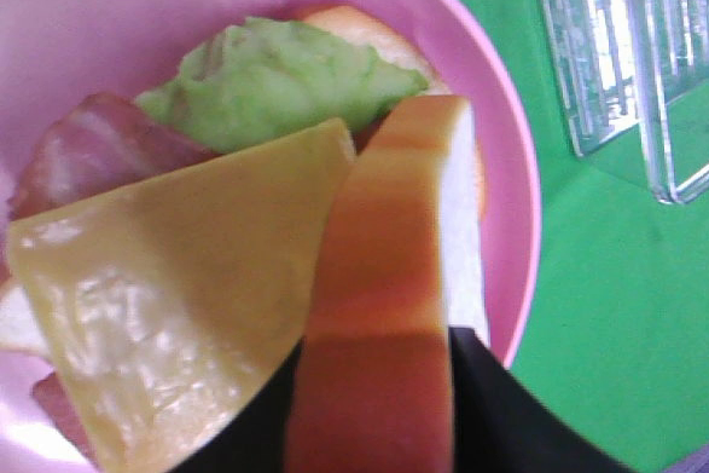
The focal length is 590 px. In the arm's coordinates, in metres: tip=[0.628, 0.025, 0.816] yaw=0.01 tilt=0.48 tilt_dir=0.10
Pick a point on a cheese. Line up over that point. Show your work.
Cheese: at (167, 282)
Where the gripper would land: (310, 291)
Gap right in the image ~ -0.033 m
Gap up in the image ~ 0.006 m
Image right, in the arm's axes = (cos(yaw), sin(yaw)) = (cos(0.01), sin(0.01)) = (1.000, 0.010)
Image up, in the arm's axes = (-sin(yaw), cos(yaw)) = (-0.010, 1.000)
Move = gap right * image right + gap up * image up = -0.033 * (1.000, 0.010) + 0.006 * (-0.010, 1.000) = (-0.033, 0.006) m
Target = tip + move = (0.628, 0.025) + (-0.033, 0.006) = (0.595, 0.031) m
Length of the move = sqrt((-0.033)**2 + 0.006**2) = 0.034 m
Lined up already (within 0.02 m)? 0.034 >= 0.02, so no
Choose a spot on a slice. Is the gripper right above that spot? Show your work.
Slice: at (368, 422)
Where the gripper would land: (310, 291)
Gap right in the image ~ -0.023 m (measured in the arm's xy plane; from this camera angle, the point appears right of the landing spot)
Gap up in the image ~ 0.022 m (measured in the arm's xy plane; from this camera angle, the point appears below the landing spot)
Image right, in the arm's axes = (cos(yaw), sin(yaw)) = (cos(0.01), sin(0.01)) = (1.000, 0.010)
Image up, in the arm's axes = (-sin(yaw), cos(yaw)) = (-0.010, 1.000)
Move = gap right * image right + gap up * image up = -0.023 * (1.000, 0.010) + 0.022 * (-0.010, 1.000) = (-0.023, 0.022) m
Target = tip + move = (0.628, 0.025) + (-0.023, 0.022) = (0.605, 0.047) m
Length of the move = sqrt((-0.023)**2 + 0.022**2) = 0.032 m
Lined up (within 0.02 m)? 0.032 >= 0.02, so no
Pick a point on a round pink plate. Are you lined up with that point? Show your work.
Round pink plate: at (94, 19)
Where the gripper would land: (310, 291)
Gap right in the image ~ -0.039 m
Gap up in the image ~ 0.064 m
Image right, in the arm's axes = (cos(yaw), sin(yaw)) = (cos(0.01), sin(0.01)) = (1.000, 0.010)
Image up, in the arm's axes = (-sin(yaw), cos(yaw)) = (-0.010, 1.000)
Move = gap right * image right + gap up * image up = -0.039 * (1.000, 0.010) + 0.064 * (-0.010, 1.000) = (-0.040, 0.064) m
Target = tip + move = (0.628, 0.025) + (-0.040, 0.064) = (0.588, 0.089) m
Length of the move = sqrt((-0.040)**2 + 0.064**2) = 0.075 m
Lined up (within 0.02 m)? 0.075 >= 0.02, so no
